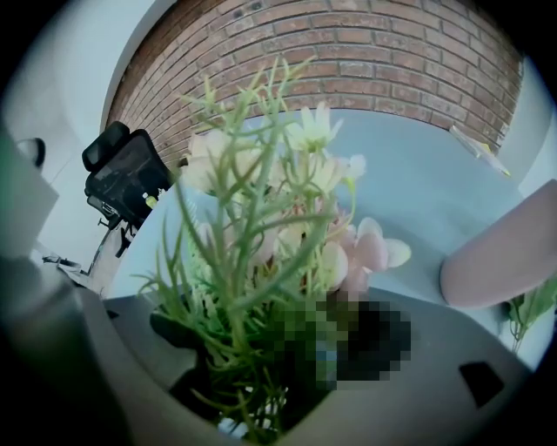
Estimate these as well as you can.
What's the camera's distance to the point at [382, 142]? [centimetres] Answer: 20.6 centimetres from the camera.
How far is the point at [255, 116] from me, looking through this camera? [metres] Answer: Approximately 0.495 metres.
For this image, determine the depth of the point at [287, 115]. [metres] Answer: It's roughly 0.416 metres from the lens.
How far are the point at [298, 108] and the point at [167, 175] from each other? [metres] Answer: Roughly 0.905 metres in a straight line.
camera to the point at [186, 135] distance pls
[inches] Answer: Roughly 26.3 inches from the viewpoint.
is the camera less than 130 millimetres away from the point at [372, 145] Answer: No
